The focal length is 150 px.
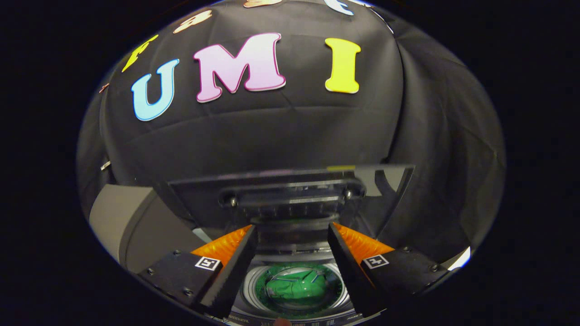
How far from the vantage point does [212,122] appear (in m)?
0.51

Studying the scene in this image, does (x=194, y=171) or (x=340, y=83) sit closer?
(x=340, y=83)

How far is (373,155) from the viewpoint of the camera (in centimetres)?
71.2

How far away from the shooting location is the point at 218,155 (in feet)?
1.96

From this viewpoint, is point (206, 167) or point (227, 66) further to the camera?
point (206, 167)

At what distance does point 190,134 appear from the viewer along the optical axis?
51.1 centimetres

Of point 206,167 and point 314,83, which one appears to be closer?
point 314,83

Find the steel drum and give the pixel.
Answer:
[248, 290]

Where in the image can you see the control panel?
(294,322)

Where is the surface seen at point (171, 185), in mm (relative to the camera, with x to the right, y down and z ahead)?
(-186, 28, 170)

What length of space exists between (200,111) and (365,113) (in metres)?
0.70

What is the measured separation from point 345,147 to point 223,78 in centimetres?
62.9

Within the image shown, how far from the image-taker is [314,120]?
22.33 inches

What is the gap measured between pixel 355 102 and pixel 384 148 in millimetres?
339

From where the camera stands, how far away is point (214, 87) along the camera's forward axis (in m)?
0.42

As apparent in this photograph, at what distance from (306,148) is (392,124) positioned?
1.581ft

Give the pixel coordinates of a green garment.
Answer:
(297, 285)

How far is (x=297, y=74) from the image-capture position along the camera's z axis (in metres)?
0.44

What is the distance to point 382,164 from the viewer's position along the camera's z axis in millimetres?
750

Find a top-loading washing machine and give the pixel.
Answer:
(131,227)

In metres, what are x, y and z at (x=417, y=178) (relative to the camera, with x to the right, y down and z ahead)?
(0.598, 0.051, 0.524)
